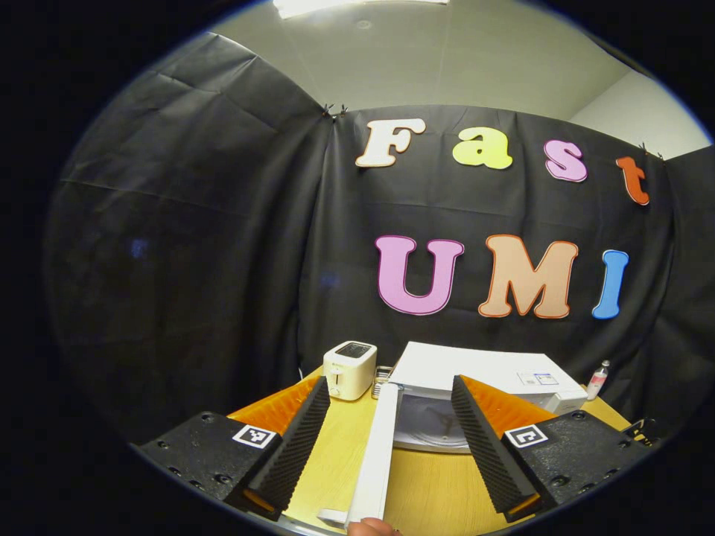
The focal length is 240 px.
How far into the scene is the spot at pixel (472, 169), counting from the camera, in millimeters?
Close to 736 mm.
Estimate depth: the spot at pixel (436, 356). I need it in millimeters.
The spot at pixel (436, 356) sits about 492 mm away.
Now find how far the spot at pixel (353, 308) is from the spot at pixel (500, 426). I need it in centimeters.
That's roughly 82.7 cm.
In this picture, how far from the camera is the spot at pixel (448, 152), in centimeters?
Looks like 77.9 cm.
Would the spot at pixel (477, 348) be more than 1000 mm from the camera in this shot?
no
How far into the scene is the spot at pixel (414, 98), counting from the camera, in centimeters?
I'd estimate 91.2 cm.
